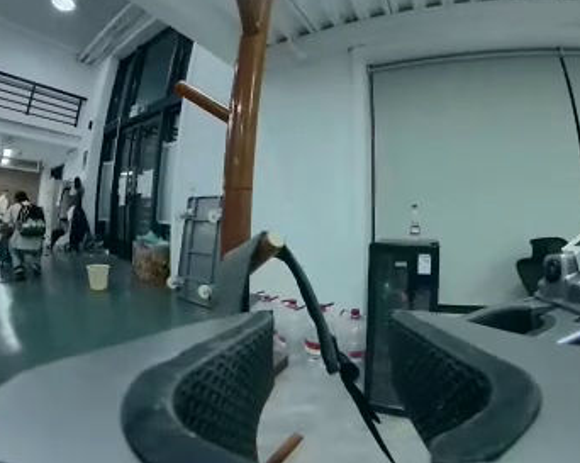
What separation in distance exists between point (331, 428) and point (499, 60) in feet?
9.909

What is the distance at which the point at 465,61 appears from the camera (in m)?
1.570

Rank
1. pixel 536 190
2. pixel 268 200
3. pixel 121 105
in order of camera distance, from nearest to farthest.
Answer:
pixel 536 190 → pixel 268 200 → pixel 121 105

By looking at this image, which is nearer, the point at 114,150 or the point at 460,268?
the point at 460,268

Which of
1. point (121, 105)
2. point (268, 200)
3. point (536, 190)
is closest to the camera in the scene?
point (536, 190)

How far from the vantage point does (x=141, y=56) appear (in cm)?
412.8

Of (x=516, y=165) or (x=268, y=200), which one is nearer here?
(x=516, y=165)

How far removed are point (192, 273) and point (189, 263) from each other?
120 mm

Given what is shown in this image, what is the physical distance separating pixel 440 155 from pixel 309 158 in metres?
1.109

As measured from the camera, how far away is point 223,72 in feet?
8.648

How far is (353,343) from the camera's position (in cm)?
185.4

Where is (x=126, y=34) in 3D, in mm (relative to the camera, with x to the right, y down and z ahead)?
(-3403, -3645, 3814)

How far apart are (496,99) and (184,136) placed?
3.320 meters

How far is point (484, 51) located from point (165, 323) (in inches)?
141.86

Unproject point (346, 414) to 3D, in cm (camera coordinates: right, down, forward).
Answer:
(31.2, 116.6, 144.8)

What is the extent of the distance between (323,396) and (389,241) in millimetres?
1169

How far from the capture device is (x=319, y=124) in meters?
2.091

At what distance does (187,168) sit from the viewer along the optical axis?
2882 millimetres

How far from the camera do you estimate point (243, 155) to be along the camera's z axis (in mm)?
270

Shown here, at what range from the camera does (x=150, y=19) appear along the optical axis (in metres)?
3.449

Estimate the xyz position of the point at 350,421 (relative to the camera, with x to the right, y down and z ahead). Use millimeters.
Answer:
(319, 1169, 1383)

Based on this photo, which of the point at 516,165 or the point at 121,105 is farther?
the point at 121,105

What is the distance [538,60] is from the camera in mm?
1223
